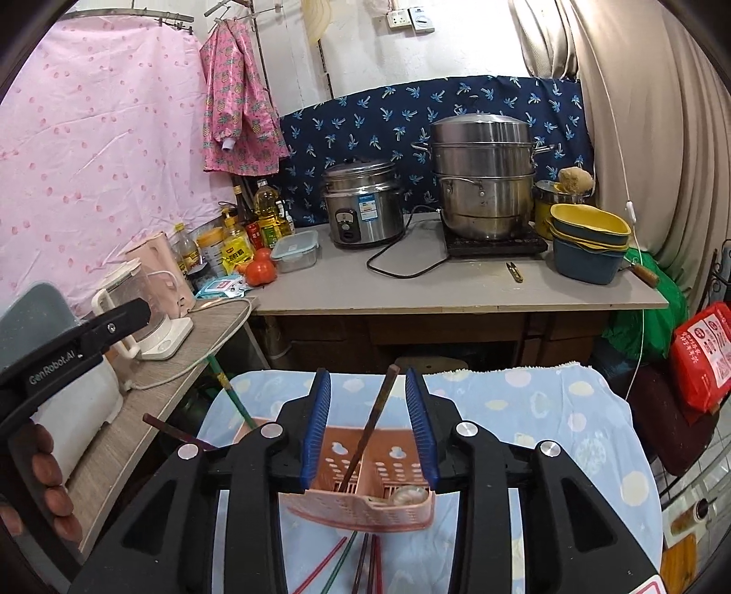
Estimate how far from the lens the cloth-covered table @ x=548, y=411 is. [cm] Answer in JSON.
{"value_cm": 31.5}

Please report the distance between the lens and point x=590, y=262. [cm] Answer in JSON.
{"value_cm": 48.9}

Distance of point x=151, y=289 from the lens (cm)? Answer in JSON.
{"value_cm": 57.6}

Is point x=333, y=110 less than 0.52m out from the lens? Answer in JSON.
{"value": false}

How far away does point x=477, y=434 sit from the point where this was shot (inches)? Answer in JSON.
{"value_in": 2.9}

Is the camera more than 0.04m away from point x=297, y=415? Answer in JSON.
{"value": true}

